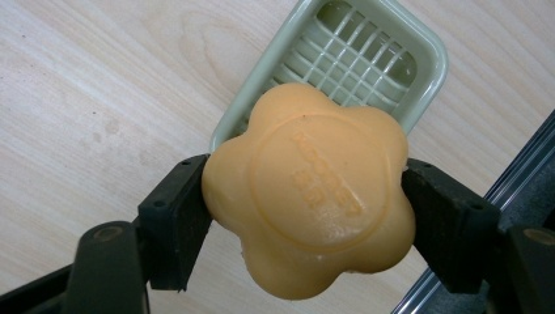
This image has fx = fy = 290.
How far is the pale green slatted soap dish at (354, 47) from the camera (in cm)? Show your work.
Actual size ≈ 10.6 cm
Edge pixels: (249, 76), (445, 58)
Size in pixels = √((445 − 249)² + (76 − 58)²) = 197 px
Distance from the camera = focal length × actual size ÷ size in pixels = 290 × 10.6 ÷ 197 = 15.6 cm
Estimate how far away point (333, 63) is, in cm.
16.8
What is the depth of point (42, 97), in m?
0.165
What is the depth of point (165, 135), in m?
0.174
